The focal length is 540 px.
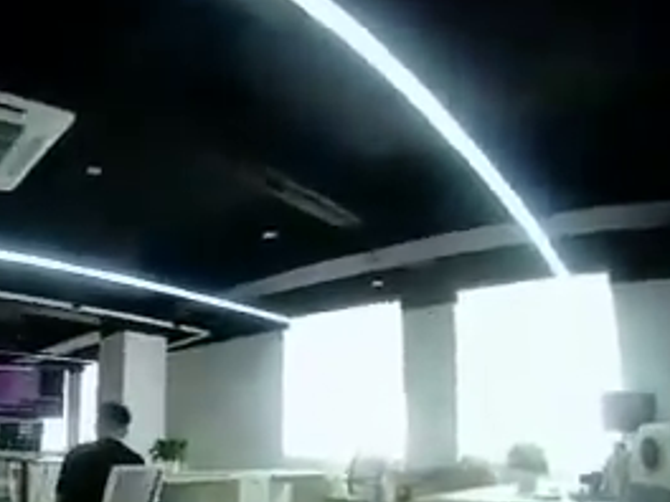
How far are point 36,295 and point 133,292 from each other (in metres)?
1.010

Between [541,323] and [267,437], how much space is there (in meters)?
2.888

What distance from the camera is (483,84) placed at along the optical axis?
9.032ft

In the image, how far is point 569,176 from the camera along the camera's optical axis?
139.69 inches

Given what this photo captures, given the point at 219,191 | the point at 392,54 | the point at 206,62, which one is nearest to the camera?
the point at 392,54

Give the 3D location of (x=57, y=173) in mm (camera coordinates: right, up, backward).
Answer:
(-1676, 591, -3060)

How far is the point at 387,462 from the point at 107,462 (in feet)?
9.306

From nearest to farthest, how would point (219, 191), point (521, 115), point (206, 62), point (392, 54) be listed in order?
point (392, 54), point (206, 62), point (521, 115), point (219, 191)

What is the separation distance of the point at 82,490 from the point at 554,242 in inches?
147.77

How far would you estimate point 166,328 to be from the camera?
5.744 m

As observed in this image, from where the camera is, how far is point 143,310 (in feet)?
17.917

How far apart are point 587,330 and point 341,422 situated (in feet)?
8.113

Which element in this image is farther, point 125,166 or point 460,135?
point 125,166

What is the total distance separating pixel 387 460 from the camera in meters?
4.552

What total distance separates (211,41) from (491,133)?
1.678m

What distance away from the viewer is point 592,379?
4.095 m

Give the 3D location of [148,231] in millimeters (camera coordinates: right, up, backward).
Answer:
(-1416, 192, -4013)

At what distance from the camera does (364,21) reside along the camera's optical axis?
6.494 ft

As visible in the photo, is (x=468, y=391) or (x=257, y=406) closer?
(x=468, y=391)

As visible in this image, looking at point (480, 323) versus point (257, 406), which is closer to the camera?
point (480, 323)

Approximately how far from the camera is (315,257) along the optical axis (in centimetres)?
484.5

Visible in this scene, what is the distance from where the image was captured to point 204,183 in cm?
351.5

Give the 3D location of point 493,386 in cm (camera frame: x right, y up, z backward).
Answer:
(140.9, -109.1, -446.0)
